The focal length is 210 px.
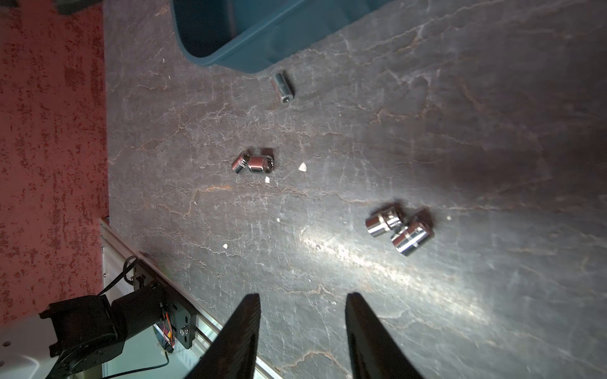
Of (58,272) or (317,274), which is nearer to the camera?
(317,274)

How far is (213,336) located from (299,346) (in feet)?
0.540

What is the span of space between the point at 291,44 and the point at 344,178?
117 mm

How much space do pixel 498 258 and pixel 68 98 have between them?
73.6cm

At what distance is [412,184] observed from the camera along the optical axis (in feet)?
0.543

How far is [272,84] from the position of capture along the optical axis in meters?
0.212

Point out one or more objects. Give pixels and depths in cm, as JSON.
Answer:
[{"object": "lone socket", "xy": [283, 87], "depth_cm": 20.4}]

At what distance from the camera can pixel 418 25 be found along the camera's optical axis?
15.4 centimetres

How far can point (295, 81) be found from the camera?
0.211 m

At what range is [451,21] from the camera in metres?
0.144

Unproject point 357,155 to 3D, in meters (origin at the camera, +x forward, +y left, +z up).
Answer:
(0.186, -0.051, 0.025)

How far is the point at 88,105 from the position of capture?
48.6 centimetres

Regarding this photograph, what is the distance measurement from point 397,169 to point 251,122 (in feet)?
0.537

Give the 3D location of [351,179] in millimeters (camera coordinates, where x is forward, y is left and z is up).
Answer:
(191, -47, 5)

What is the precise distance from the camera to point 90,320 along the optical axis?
29.1 centimetres

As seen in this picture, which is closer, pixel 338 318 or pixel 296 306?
pixel 338 318

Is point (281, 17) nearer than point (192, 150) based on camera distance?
Yes

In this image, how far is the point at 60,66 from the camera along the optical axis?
0.438m
